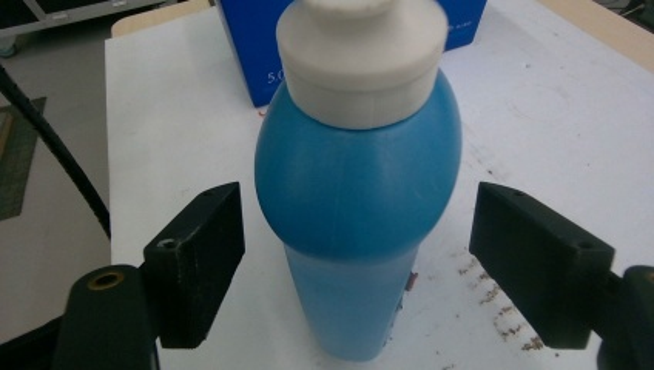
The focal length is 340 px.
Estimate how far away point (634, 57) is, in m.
0.359
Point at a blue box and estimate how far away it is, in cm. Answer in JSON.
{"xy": [250, 16], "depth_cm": 25.7}
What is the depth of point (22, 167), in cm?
113.6
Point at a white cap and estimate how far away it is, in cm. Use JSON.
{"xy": [361, 45], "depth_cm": 5.3}
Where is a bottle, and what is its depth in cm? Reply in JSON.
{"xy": [357, 158], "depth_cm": 6.8}
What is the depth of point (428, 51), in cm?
5.8
